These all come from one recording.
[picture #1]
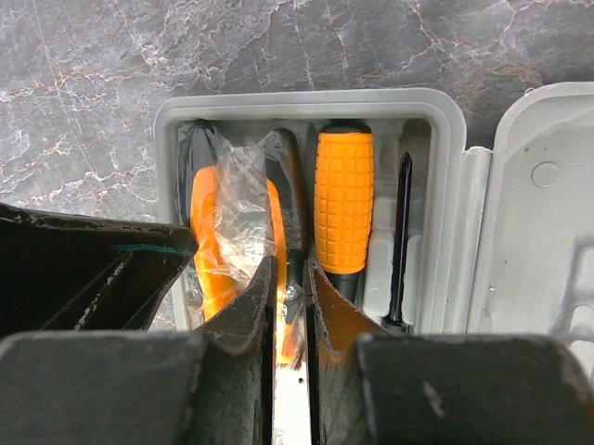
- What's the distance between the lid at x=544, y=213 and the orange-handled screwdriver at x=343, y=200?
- approx 7.1cm
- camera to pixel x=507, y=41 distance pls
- About 12.1cm from the camera.
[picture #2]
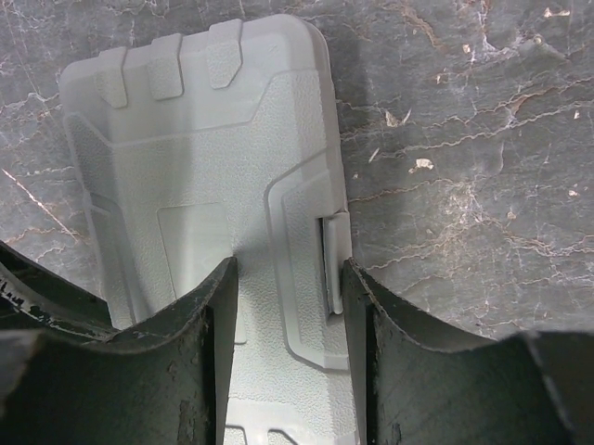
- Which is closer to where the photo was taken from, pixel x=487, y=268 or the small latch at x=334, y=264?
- I'd say the small latch at x=334, y=264.
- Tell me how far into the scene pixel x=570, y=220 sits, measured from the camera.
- The depth is 16.0cm.
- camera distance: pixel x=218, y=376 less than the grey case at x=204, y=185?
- Yep.
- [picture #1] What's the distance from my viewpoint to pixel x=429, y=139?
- Estimated at 12.9cm.
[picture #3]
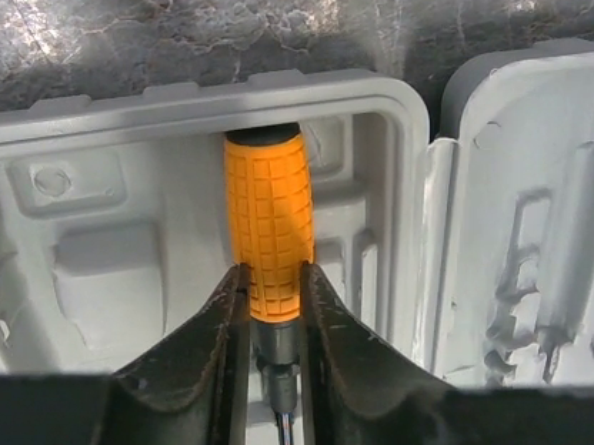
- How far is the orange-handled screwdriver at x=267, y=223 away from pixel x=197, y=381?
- Roughly 6.7cm.
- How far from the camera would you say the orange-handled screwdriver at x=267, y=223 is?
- It's 13.9cm away.
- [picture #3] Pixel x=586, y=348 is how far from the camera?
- Its depth is about 20.7cm.
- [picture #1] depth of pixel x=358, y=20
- Around 13.5cm.
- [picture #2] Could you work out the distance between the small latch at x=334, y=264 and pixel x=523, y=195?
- The distance is about 9.4cm.
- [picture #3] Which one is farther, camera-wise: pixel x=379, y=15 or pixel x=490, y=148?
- Pixel x=490, y=148 is deeper.
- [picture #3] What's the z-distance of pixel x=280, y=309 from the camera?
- Depth: 15.2cm.
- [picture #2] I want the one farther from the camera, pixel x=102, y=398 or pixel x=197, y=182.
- The more distant is pixel x=197, y=182.
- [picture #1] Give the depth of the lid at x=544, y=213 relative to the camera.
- Roughly 12.8cm from the viewpoint.
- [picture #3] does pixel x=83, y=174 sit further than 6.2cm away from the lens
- Yep.
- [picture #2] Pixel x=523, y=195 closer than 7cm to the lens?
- Nope.
